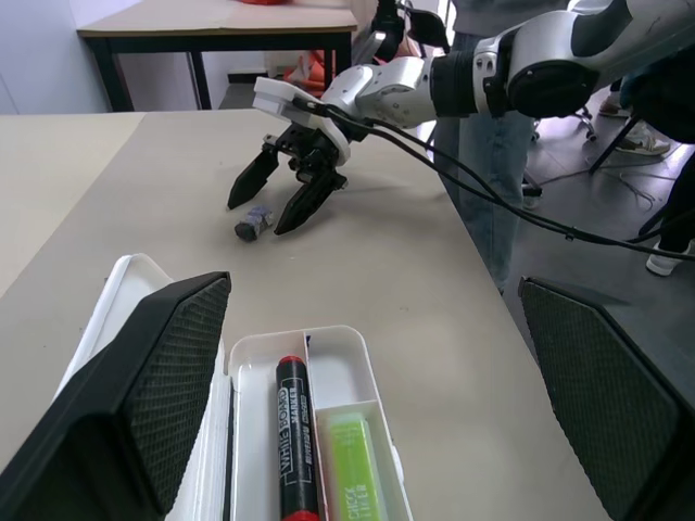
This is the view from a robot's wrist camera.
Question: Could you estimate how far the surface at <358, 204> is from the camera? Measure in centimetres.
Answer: In this image, the depth of the surface at <358, 204> is roughly 45.6 centimetres.

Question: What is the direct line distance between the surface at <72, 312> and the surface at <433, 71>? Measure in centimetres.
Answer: From the surface at <72, 312> to the surface at <433, 71> it is 36.5 centimetres.

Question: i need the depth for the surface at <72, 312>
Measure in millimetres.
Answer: From the lens, the surface at <72, 312> is about 332 millimetres away.

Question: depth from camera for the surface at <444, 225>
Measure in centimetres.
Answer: The surface at <444, 225> sits 42.4 centimetres from the camera.

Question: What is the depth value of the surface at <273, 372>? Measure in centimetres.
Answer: From the lens, the surface at <273, 372> is about 27.7 centimetres away.

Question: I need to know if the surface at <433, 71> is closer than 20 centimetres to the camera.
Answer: No.

